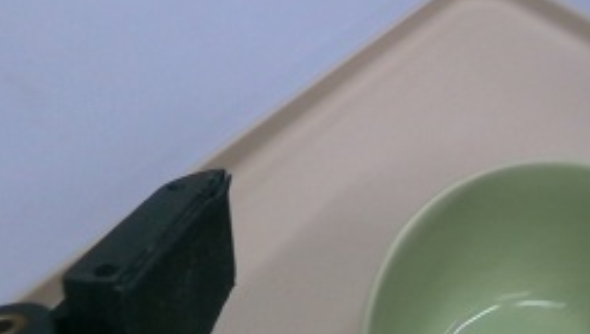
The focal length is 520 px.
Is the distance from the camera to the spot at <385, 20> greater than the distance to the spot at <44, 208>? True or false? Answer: true
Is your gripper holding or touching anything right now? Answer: No, nothing can be seen held by the part of the gripper in view.
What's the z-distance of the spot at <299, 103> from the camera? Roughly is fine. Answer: 23 cm
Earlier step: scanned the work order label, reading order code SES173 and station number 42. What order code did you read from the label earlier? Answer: The order code was SES173.
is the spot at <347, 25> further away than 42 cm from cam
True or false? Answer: false
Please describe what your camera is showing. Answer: A dark gripper finger is at the lower left, with a shiny green bowl at the lower right and a beige tray-like surface with a raised edge on a pale bluish background.
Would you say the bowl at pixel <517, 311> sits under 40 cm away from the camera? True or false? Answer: true
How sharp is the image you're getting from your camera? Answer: The image is rather soft and slightly blurry.
